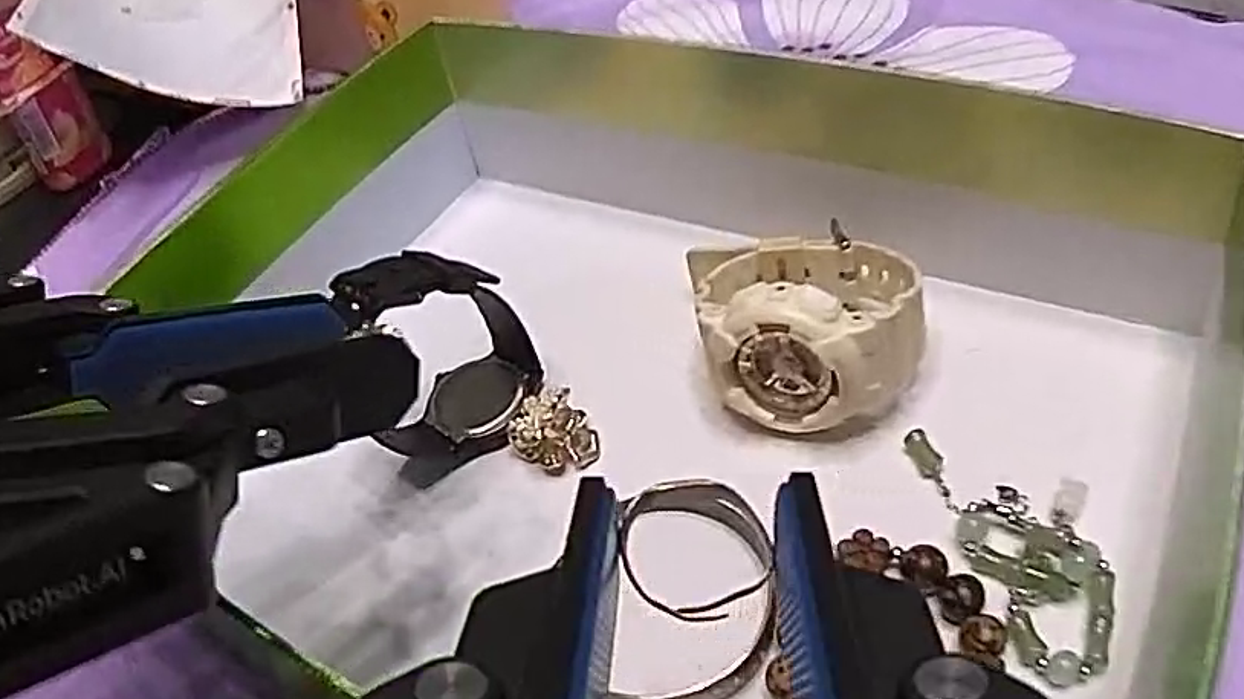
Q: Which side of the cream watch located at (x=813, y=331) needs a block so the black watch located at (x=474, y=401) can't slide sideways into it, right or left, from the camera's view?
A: left
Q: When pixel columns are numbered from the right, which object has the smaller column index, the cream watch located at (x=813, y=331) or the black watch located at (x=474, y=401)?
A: the cream watch
